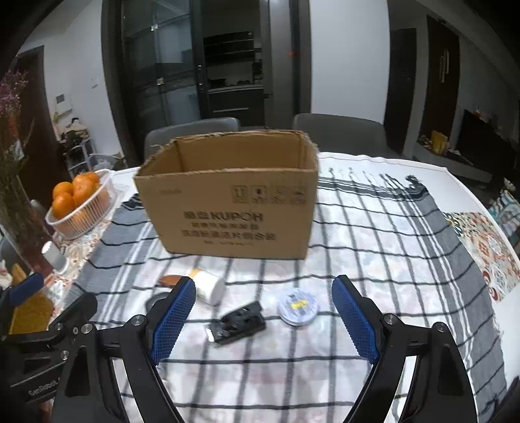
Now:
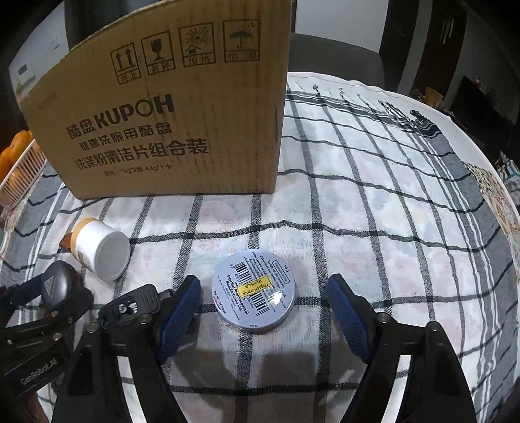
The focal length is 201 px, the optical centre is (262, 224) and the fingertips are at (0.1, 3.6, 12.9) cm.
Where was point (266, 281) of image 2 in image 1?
[305, 302]
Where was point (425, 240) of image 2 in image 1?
[397, 281]
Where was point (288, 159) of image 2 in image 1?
[313, 237]
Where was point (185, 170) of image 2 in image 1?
[259, 247]
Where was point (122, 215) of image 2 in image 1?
[211, 267]
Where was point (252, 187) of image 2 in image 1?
[294, 256]
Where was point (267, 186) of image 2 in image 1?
[303, 256]
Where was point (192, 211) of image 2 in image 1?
[261, 269]
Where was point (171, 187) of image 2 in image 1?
[247, 254]
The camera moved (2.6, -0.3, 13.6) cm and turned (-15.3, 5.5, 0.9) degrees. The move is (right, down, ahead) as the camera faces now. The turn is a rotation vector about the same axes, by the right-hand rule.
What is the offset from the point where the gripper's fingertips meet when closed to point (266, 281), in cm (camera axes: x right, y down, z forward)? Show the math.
Match in image 1: (305, 302)
Lens distortion: too large to triangulate
Depth by eye ≈ 11.1 cm
Right of the camera = (x − centre x) × depth ÷ focal length = (266 − 262) × 11.1 ÷ 201 = 0.2 cm
Down from the camera = (y − centre y) × depth ÷ focal length = (281 − 224) × 11.1 ÷ 201 = 3.1 cm
From the fingertips = (right, down, depth) − fingertips = (0.2, 3.1, 11.1) − (0.1, 3.6, 12.9) = (0.1, -0.5, -1.8) cm
Is that point where the fingertips would close? yes
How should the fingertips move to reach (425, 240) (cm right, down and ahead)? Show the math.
Match in image 1: (397, 281)
Lens distortion: large, but it mostly cancels out here
With the camera's turn undone = (397, 281) rotated by (15.3, -5.5, -0.9) degrees = (367, 223)
Disparity in x = 367 − 425 = -58 px
Pixels from centre = 367 − 262 = 105 px
Depth = (focal length × move right − pixels from centre × move ahead) ÷ disparity = (201 × 2.6 − 105 × 13.6) ÷ (-58) = (522.6 − 1428) ÷ (-58) = -905.4 ÷ (-58) = 15.6 cm
Right of the camera ≈ 16.8 cm
Down from the camera ≈ 1.7 cm
From the fingertips = (right, down, depth) − fingertips = (16.8, 1.7, 15.6) − (0.1, 3.6, 12.9) = (16.7, -1.9, 2.7) cm
Is that point where the fingertips would close? no
